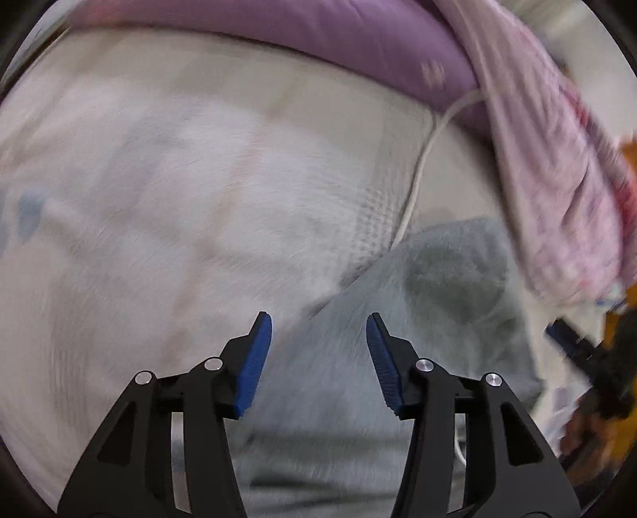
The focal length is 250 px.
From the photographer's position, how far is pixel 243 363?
0.256ft

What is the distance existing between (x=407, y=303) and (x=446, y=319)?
4.5 centimetres

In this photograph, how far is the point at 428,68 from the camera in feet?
0.595

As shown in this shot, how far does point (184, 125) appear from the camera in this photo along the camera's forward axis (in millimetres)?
148

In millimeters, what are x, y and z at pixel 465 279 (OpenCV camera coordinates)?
(119, 16, 173)

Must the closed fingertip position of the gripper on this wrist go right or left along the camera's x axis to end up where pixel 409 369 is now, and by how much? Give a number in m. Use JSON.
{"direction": "right", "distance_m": 0.032}

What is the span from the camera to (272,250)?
0.496 feet

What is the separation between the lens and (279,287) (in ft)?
0.488

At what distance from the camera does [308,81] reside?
0.604 ft

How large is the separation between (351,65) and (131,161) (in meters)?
0.224

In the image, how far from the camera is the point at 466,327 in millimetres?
181

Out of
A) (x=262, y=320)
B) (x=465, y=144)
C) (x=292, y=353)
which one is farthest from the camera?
(x=465, y=144)

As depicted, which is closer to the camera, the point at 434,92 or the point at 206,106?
the point at 206,106

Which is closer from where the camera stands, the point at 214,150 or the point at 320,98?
the point at 214,150

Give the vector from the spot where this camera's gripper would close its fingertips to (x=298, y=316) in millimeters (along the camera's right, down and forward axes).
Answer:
(-12, 0, 19)

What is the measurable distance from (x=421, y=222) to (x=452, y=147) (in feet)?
0.387

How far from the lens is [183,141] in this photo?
0.478 ft

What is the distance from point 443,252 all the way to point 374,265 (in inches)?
2.30

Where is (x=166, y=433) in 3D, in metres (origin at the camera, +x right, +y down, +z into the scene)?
(-0.049, 0.056, 0.053)

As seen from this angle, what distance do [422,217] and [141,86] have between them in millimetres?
290

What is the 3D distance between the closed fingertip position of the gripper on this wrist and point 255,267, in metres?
0.051

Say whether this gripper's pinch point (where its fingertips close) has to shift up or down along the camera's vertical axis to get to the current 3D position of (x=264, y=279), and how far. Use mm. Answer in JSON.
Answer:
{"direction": "up", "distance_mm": 23}

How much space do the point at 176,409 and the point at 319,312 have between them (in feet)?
0.347

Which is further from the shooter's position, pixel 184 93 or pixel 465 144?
pixel 465 144

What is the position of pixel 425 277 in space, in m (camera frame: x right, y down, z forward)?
(0.081, 0.013, 0.173)

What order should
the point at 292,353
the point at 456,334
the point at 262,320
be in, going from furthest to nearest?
the point at 456,334
the point at 292,353
the point at 262,320

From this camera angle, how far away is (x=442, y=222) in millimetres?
195
